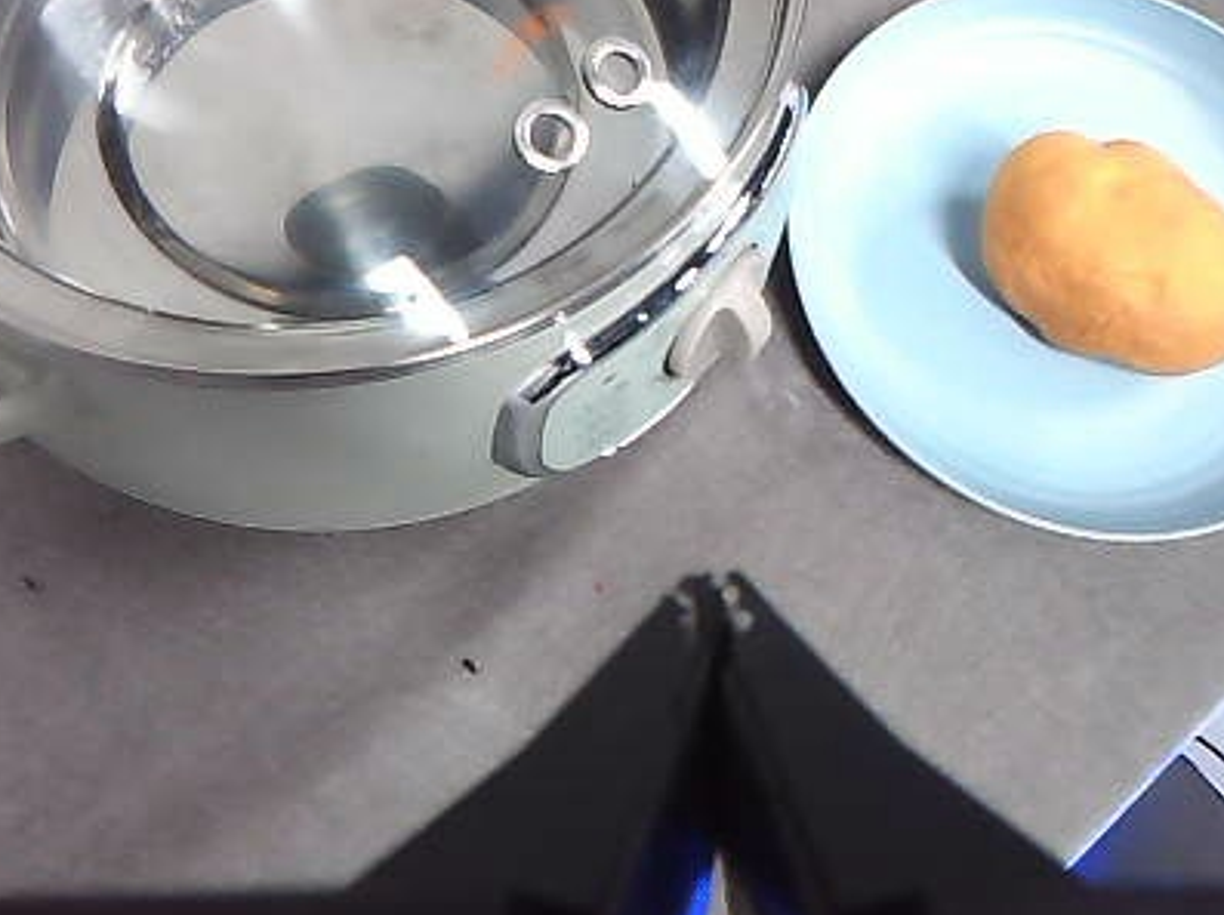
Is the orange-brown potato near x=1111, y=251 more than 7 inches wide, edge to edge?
No
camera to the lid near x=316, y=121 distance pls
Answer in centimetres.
Estimated at 40.9 centimetres.
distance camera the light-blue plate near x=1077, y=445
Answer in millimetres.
It's about 438 millimetres away.
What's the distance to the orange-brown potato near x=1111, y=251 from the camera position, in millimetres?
I'd say 414 millimetres.
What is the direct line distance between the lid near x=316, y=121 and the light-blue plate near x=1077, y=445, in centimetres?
approx 25.1 centimetres
